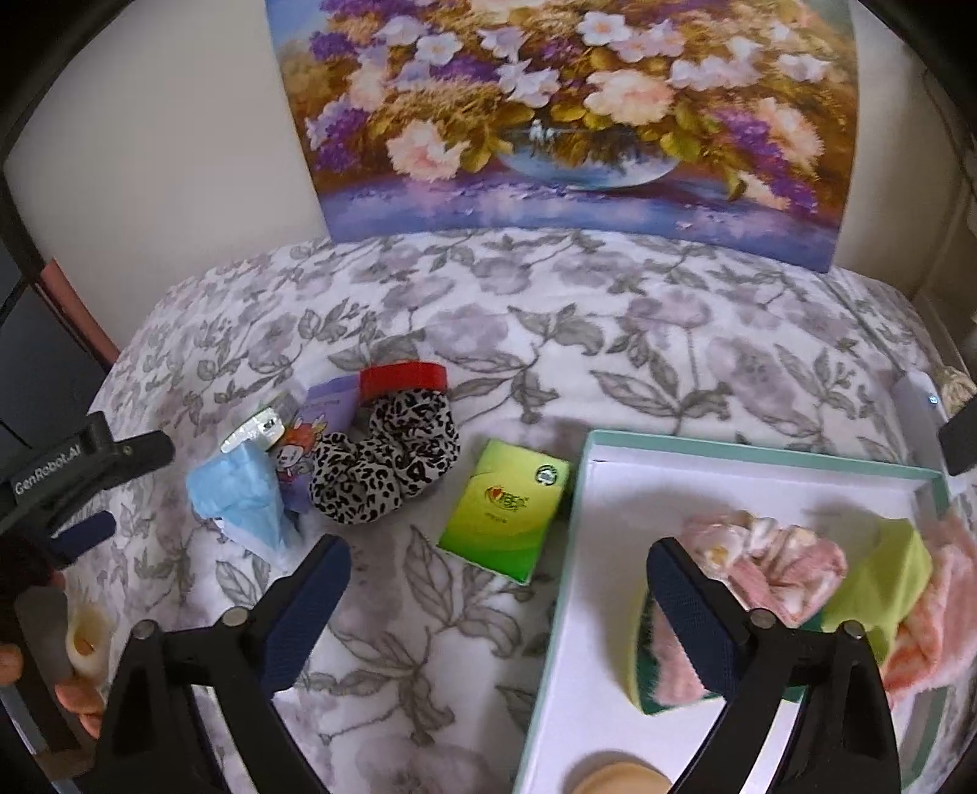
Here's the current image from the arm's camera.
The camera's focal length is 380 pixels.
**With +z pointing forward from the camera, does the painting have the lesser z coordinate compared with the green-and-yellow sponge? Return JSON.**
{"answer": "no"}

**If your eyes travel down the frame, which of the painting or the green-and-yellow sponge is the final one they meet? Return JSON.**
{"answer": "the green-and-yellow sponge"}

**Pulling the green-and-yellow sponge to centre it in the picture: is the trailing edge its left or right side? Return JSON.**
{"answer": "right"}

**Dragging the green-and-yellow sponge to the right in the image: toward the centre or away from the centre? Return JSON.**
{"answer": "away from the centre"}

